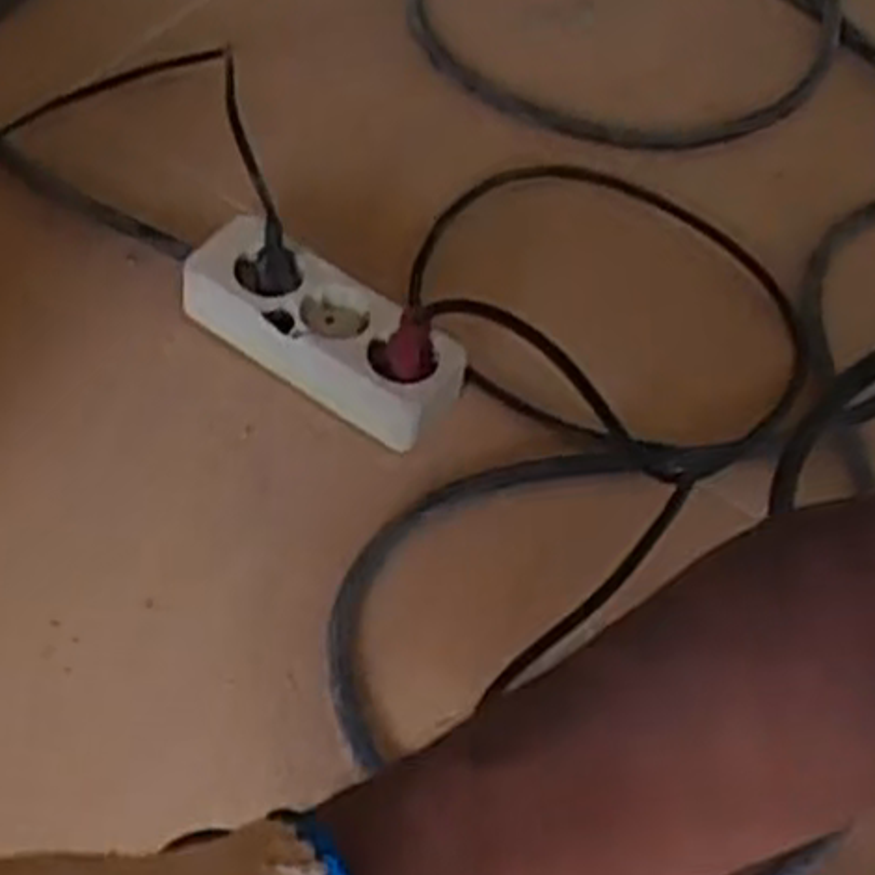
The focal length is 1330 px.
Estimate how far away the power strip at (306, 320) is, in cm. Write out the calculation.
Edge pixels: (192, 251), (445, 407)
Real size ~ 15.6 cm
Size in pixels = sqrt((445 - 192)**2 + (407 - 251)**2) = 297 px
Distance from the camera = focal length * real size / size in pixels = 1330 * 15.6 / 297 = 69.9 cm
